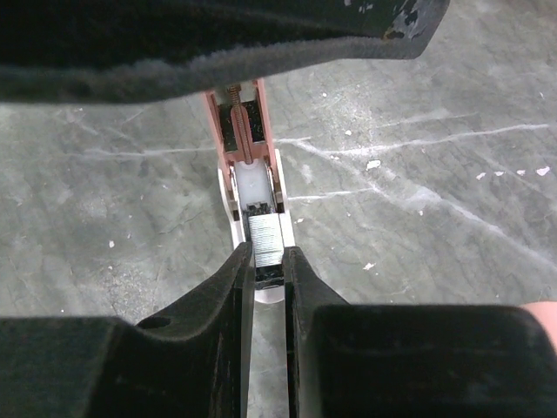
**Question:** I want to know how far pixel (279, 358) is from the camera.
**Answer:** about 169 millimetres

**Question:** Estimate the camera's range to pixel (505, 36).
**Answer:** about 192 millimetres

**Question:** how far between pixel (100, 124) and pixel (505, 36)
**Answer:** about 213 millimetres

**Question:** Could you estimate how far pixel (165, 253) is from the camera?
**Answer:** about 178 millimetres

